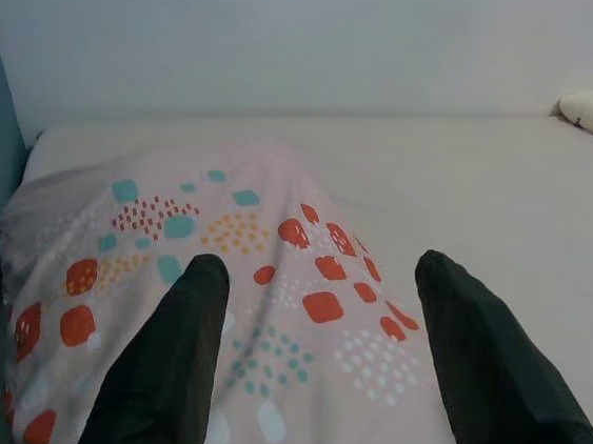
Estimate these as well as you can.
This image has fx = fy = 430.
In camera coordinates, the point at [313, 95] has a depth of 89 cm.
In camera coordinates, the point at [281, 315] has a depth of 32 cm.
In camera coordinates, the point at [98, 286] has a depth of 33 cm.
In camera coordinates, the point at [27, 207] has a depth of 43 cm.
